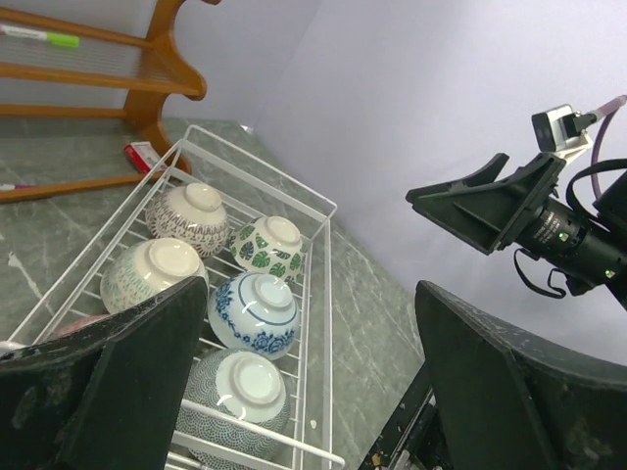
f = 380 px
> depth from camera for the surface at (438,180)
[centimetres] Number only.
78.8
> Compute the depth of the surface at (350,77) in camera coordinates. [centimetres] Number only.
84.2
> Calculate the distance from the surface at (550,70) to the surface at (350,77). [centimetres] Number only.
38.2
> How far is the surface at (287,73) from me, looking through this camera in centimetres? Number only.
92.4
> Is it the case that the surface at (550,70) is closer to the camera than the surface at (563,124)?
Nope.
